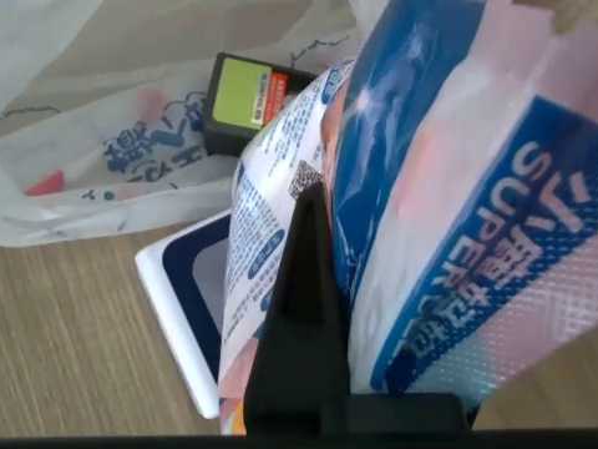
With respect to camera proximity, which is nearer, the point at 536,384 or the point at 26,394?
the point at 26,394

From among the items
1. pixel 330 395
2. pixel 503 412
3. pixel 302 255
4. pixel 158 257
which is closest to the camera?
pixel 330 395

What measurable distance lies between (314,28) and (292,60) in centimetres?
3.6

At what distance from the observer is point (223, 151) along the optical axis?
0.876ft

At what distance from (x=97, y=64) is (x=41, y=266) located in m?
0.14

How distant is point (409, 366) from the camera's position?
0.217ft

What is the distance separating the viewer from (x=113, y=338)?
0.24 m

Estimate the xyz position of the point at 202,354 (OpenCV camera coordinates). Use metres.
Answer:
(-0.044, 0.060, 0.188)

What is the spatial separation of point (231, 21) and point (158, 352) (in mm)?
244

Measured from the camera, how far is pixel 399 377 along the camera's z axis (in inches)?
2.64

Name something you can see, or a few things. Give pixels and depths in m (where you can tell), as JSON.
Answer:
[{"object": "bag", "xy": [61, 137]}, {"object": "snack pouch", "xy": [445, 237]}, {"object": "scanner", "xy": [191, 306], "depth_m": 0.194}]

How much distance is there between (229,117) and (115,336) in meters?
0.15

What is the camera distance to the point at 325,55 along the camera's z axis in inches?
11.36

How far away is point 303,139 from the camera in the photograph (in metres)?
0.12

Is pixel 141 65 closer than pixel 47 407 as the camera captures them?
No

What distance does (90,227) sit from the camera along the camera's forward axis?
0.24 meters

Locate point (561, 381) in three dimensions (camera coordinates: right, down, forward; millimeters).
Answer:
(190, 114, 296)

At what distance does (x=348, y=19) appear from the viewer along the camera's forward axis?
0.30m
